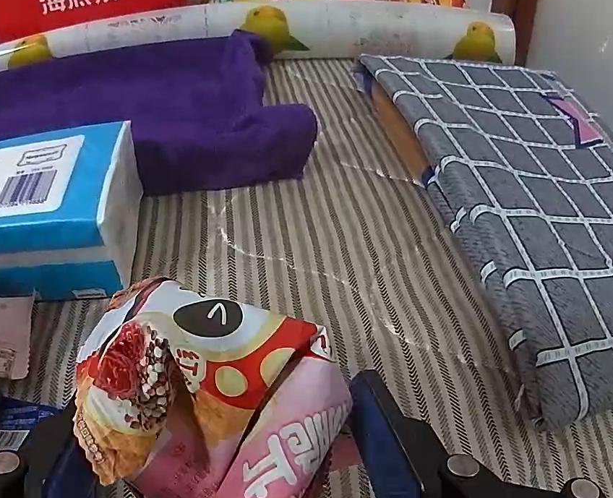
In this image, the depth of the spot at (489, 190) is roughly 24cm.
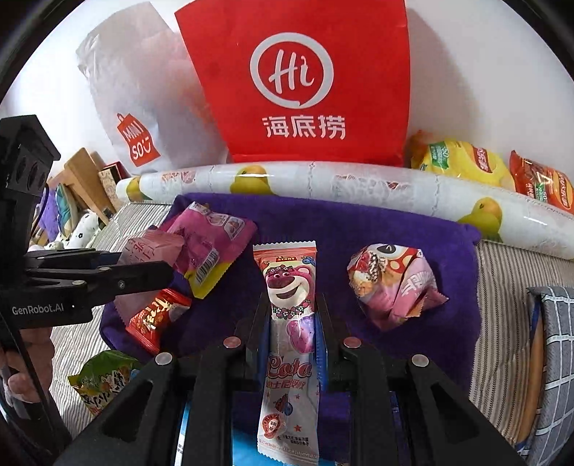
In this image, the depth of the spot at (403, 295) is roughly 13cm.
